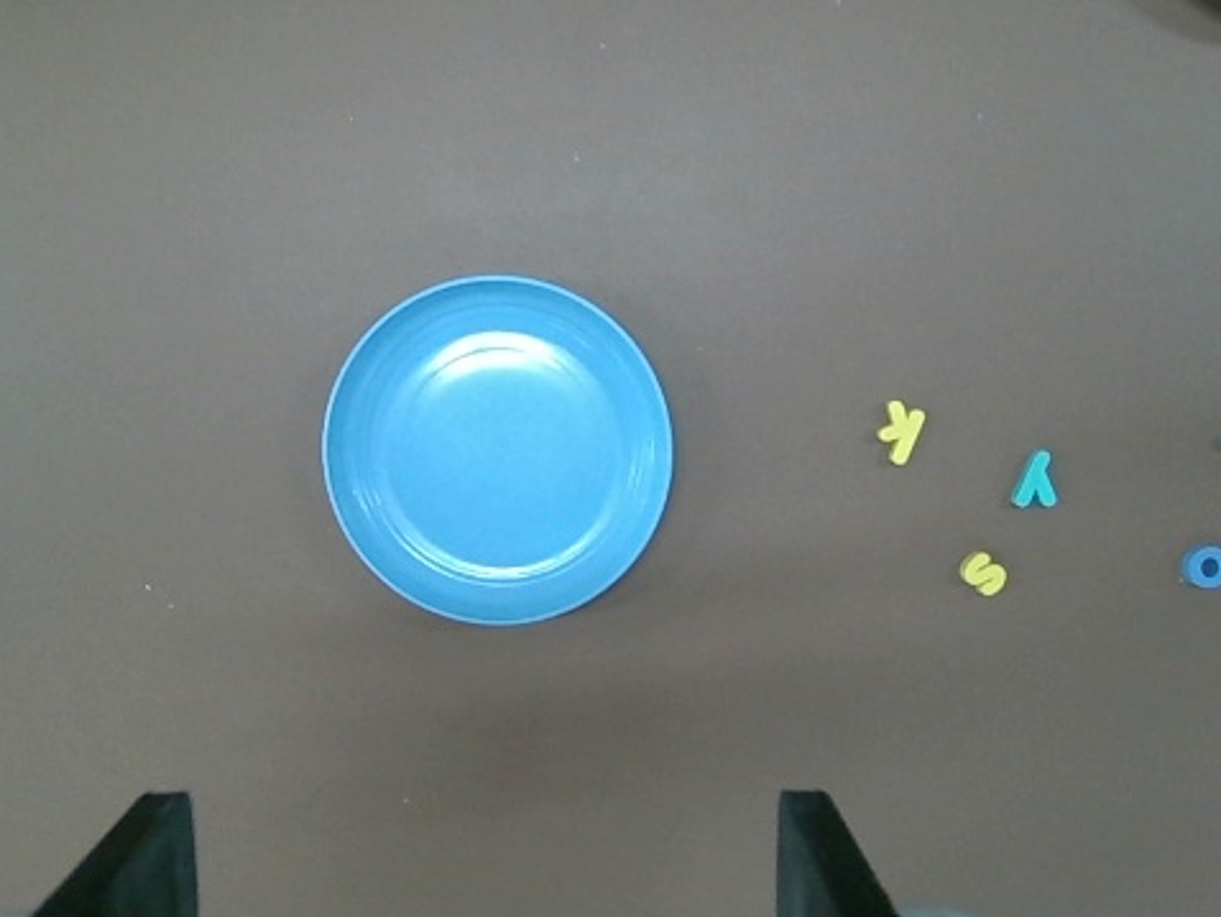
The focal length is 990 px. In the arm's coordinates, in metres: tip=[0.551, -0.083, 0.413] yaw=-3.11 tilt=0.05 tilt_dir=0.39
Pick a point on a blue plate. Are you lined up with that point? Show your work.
Blue plate: at (496, 430)
Spot straight below the gripper: (565, 474)
Gap right in the picture ~ -0.039 m
Gap up in the picture ~ 0.025 m
Picture right, in the arm's axes = (cos(yaw), sin(yaw)) = (cos(-3.11), sin(-3.11)) = (-1.000, -0.032)
Picture up, in the arm's axes = (-sin(yaw), cos(yaw)) = (0.032, -1.000)
Move = gap right * picture right + gap up * picture up = -0.039 * (-1.000, -0.032) + 0.025 * (0.032, -1.000) = (0.040, -0.024) m
New position = tip + move = (0.551, -0.083) + (0.040, -0.024) = (0.591, -0.107) m
Length of the move = sqrt(0.040**2 + (-0.024)**2) = 0.047 m
Lined up (within 0.02 m)? 0.047 >= 0.02, so no
